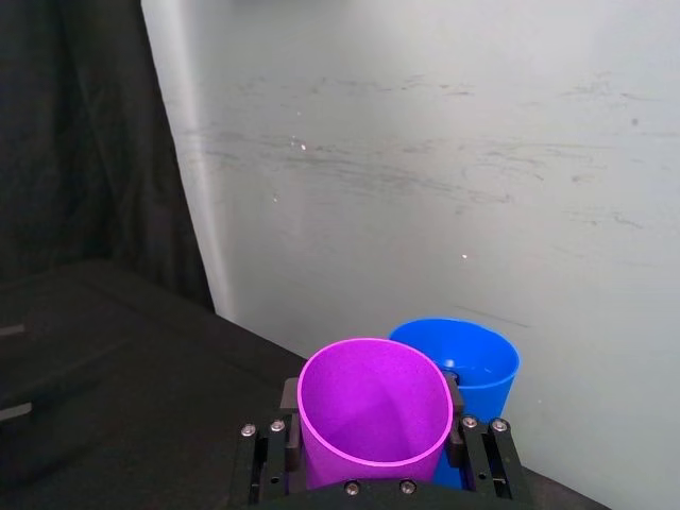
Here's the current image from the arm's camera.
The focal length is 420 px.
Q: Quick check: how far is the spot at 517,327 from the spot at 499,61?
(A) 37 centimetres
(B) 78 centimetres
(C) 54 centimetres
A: A
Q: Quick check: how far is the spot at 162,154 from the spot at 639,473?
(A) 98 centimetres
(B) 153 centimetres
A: A
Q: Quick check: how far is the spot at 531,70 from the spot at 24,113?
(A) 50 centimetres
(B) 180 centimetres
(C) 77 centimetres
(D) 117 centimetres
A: C
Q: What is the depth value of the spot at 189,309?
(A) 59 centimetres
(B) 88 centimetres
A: A
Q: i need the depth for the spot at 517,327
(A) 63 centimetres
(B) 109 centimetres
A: A
